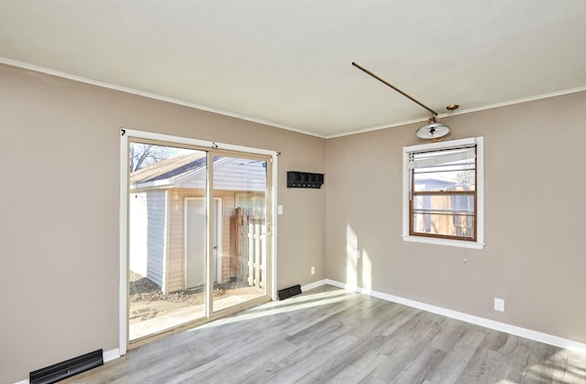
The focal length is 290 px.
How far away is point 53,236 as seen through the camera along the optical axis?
8.18ft

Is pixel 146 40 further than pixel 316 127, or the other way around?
pixel 316 127

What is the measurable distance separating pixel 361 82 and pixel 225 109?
1.67 meters

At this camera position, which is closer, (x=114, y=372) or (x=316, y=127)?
(x=114, y=372)

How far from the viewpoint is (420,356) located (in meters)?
2.74

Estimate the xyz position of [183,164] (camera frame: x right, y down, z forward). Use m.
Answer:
(-1.25, -0.32, 3.40)

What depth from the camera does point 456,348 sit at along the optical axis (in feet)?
9.40

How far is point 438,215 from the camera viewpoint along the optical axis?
378 centimetres

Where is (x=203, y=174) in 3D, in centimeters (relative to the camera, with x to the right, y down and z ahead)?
(-107, -21, 355)

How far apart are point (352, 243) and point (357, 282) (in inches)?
23.9

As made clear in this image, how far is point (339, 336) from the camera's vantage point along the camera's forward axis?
124 inches

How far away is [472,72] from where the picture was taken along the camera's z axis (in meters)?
2.48

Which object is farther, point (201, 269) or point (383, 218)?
point (383, 218)

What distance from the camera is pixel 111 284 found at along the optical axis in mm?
2793

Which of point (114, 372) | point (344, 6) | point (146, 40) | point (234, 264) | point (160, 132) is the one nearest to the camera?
point (344, 6)

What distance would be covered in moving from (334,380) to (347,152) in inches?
128

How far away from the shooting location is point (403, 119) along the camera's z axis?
3.96m

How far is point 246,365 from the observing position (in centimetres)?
262

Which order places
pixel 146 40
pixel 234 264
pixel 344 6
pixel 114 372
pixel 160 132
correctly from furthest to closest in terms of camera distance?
1. pixel 234 264
2. pixel 160 132
3. pixel 114 372
4. pixel 146 40
5. pixel 344 6

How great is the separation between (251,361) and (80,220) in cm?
199

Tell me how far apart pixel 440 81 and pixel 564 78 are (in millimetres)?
1060

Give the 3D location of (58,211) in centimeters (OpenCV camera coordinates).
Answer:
(-199, 17, 252)

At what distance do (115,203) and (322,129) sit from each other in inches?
116
